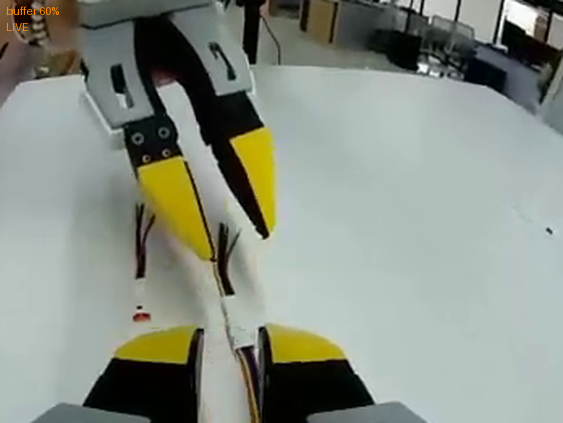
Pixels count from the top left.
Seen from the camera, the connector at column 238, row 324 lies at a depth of 18.0 cm.
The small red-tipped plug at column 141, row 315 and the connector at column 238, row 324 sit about 5.4 cm from each other.
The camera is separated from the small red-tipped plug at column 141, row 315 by 17.1 cm.
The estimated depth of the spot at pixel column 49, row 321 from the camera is 15.0 cm.
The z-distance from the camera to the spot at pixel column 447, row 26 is 437.0 cm.
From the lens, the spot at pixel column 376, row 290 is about 21.6 cm away.
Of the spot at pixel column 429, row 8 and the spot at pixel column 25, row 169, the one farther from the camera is the spot at pixel column 429, row 8.
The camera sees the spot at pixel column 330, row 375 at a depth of 8.5 cm.
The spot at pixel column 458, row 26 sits 423.8 cm from the camera.
